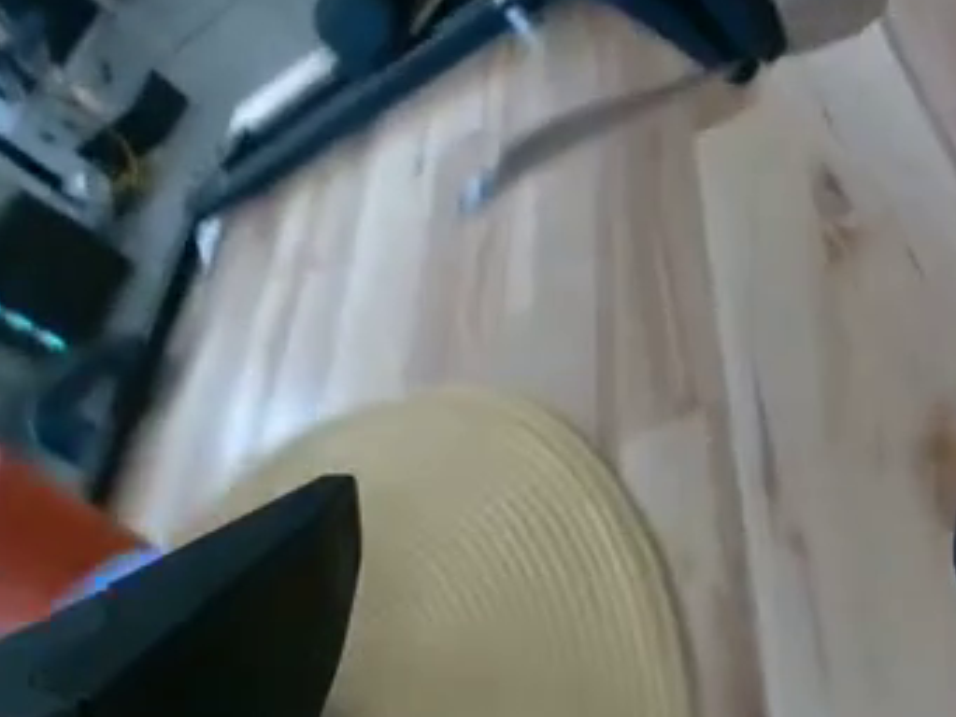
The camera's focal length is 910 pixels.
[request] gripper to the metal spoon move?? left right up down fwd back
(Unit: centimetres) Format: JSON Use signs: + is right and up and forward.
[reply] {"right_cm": 5.7, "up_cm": 6.7, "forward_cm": 18.8}
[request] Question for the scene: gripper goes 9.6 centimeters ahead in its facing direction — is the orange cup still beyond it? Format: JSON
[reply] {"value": true}
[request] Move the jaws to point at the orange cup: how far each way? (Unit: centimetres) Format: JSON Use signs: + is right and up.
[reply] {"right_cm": -25.8, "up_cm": -13.9}
